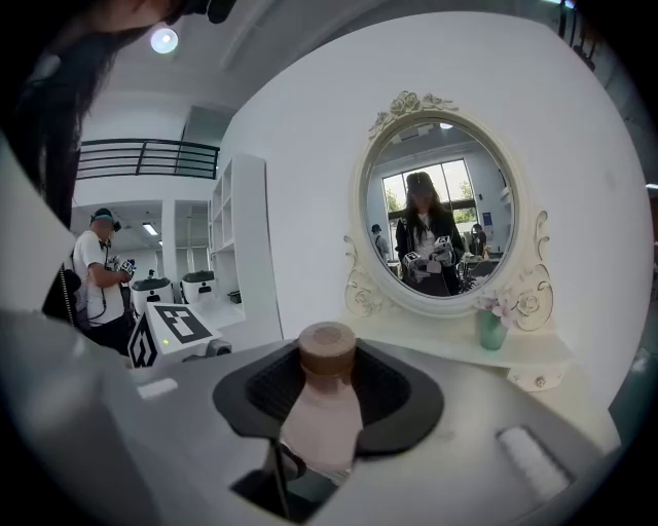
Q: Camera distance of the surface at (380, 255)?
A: 19.8 inches.
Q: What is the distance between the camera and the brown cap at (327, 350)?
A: 3.3 inches.
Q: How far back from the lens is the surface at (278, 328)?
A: 41.8 inches.
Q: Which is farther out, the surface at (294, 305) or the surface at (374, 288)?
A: The surface at (294, 305).
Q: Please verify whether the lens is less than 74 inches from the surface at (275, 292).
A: Yes.
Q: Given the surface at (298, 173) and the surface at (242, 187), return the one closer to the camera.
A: The surface at (298, 173).
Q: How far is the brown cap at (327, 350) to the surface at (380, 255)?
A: 18.0 inches.
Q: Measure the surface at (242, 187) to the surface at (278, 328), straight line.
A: 39.9 inches.
